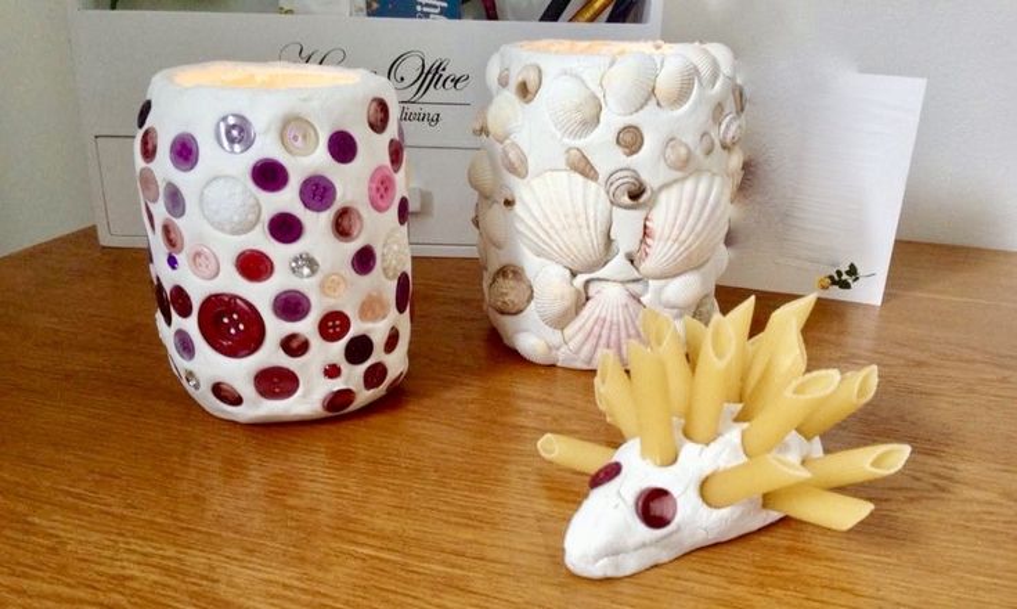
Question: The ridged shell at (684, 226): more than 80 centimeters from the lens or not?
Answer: No.

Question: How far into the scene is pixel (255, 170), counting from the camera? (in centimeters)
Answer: 45.5 centimeters.

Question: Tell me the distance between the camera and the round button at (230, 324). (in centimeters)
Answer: 47.3 centimeters.

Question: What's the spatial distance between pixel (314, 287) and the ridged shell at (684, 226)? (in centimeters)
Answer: 14.5 centimeters.

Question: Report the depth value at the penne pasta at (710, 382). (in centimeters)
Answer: 42.6 centimeters.

